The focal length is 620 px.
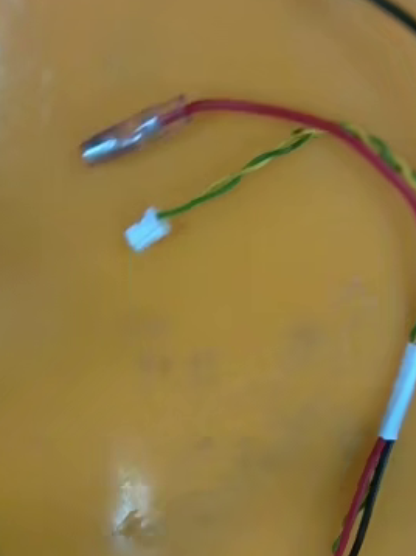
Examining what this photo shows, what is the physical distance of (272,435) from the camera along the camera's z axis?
0.483ft

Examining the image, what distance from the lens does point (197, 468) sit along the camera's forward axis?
15.2 centimetres

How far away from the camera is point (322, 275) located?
13.3 cm

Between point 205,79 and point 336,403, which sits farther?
point 336,403

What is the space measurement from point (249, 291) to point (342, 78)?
4.6 cm

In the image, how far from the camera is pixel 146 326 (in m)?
0.140

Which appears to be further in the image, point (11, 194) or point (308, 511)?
point (308, 511)

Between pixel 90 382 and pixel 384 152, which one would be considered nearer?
pixel 384 152

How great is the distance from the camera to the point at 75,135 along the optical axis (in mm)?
127

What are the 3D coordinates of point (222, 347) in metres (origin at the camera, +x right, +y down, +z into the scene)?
(0.003, 0.016, 0.140)

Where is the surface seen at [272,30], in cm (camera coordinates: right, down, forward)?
(1.2, -4.6, 11.8)

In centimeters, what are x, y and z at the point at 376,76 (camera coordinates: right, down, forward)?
(3.2, -3.8, 12.0)

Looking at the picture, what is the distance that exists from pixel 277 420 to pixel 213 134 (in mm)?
68

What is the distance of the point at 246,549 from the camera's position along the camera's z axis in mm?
160

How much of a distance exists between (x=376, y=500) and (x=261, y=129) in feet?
0.313

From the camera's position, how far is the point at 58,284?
13.8 centimetres

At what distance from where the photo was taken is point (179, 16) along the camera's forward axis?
11.9 centimetres

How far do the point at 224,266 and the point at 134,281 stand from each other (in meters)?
0.020

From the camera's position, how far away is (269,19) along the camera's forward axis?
0.118 m

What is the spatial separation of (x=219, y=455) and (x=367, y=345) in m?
0.046
